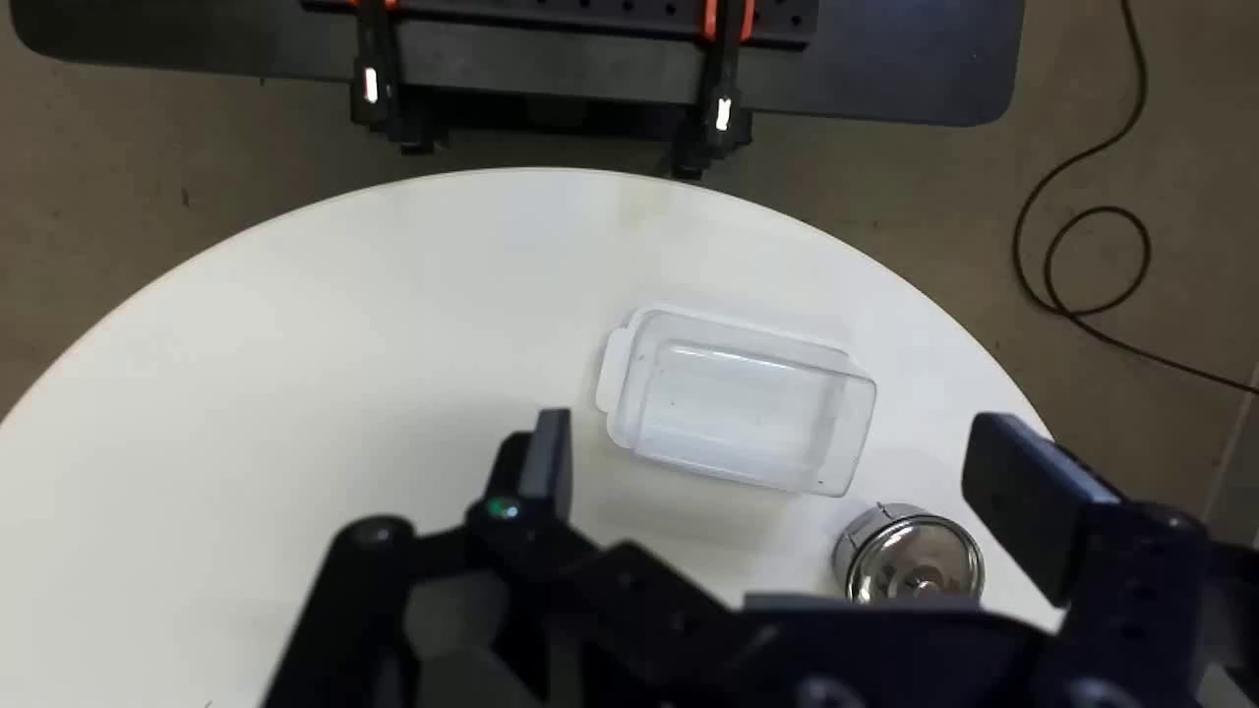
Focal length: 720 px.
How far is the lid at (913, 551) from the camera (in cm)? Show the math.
True size ≈ 9.7 cm
Opposite edges: (834, 556), (978, 548)
Apparent size = √((978 - 834)² + (556 - 548)²) = 144 px
Depth = focal length × true size / apparent size = 720 × 9.7 / 144 = 48.5 cm
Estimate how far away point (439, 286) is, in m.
0.476
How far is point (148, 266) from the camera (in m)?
1.146
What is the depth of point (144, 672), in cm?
50.9
